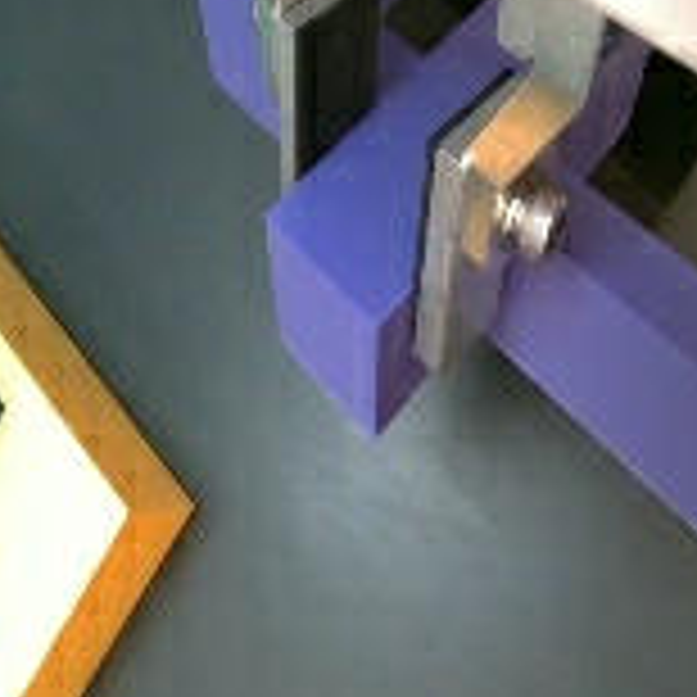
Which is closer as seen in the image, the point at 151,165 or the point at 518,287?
the point at 518,287

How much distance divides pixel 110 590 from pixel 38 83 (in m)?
0.185

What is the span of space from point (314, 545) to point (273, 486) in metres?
0.025

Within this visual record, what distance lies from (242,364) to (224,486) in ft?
0.127

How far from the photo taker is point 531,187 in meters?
0.122

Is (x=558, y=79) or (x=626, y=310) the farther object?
(x=626, y=310)

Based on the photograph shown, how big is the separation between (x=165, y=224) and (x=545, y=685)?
209 mm

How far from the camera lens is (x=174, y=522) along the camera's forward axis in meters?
0.281

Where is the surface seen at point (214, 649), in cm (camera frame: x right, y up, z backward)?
(-5.5, -9.3, -28.7)

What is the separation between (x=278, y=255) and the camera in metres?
0.154

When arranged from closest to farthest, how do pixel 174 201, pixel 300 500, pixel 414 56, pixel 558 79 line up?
pixel 558 79
pixel 414 56
pixel 300 500
pixel 174 201

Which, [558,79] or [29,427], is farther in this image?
[29,427]

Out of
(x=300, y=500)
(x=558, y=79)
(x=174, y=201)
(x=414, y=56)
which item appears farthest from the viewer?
(x=174, y=201)

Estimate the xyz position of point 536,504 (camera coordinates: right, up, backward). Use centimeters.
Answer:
(6.9, -4.3, -26.0)

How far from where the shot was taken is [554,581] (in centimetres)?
25.5

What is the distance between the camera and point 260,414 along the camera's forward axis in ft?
0.955

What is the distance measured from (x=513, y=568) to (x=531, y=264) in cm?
13.4

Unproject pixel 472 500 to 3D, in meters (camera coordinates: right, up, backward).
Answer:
(0.047, -0.043, -0.266)

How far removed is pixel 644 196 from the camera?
0.254 meters

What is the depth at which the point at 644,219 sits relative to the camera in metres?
0.252

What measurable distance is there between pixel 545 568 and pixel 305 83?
0.558 feet

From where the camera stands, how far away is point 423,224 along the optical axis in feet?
0.440

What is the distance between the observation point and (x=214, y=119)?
309mm
